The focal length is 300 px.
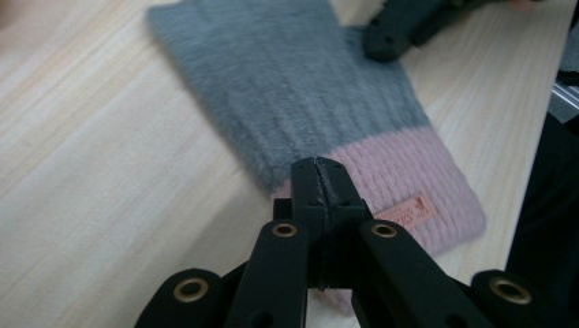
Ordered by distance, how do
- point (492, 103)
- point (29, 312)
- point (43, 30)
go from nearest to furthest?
point (29, 312)
point (43, 30)
point (492, 103)

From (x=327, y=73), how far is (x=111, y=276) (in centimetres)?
12.6

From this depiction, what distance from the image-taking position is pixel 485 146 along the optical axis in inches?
6.23

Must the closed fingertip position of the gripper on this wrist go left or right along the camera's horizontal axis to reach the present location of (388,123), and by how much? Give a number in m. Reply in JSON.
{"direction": "right", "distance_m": 0.036}

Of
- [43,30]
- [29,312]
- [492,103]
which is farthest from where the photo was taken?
[492,103]

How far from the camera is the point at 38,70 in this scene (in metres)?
0.122

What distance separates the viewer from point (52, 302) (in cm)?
10.0

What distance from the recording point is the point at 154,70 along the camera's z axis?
0.133 m

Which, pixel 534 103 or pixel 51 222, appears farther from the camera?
pixel 534 103

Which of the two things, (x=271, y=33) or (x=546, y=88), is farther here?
(x=546, y=88)

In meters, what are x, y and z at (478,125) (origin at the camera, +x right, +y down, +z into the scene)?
(0.104, -0.022, 0.162)

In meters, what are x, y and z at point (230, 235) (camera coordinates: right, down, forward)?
(-0.024, 0.028, 0.118)

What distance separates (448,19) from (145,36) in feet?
0.476

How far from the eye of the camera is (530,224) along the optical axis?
24.5 cm

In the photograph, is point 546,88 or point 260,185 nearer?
point 260,185

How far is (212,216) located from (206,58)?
7.3 centimetres

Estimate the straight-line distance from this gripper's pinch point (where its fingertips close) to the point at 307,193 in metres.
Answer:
0.029

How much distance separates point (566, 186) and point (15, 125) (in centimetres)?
38.4

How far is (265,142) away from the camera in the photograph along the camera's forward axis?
5.07 inches

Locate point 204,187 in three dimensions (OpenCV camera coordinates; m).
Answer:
(-0.035, 0.010, 0.121)

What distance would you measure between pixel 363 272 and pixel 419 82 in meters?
0.128

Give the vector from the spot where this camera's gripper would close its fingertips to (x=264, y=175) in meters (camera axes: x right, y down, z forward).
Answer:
(-0.020, -0.003, 0.013)

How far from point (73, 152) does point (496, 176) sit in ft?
0.646

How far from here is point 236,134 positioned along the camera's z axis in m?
0.130

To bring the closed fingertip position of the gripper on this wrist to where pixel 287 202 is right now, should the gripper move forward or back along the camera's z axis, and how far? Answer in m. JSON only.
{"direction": "back", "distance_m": 0.023}

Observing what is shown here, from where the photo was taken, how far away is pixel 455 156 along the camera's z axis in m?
0.152

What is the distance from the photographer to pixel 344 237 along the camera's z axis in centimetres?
7.8
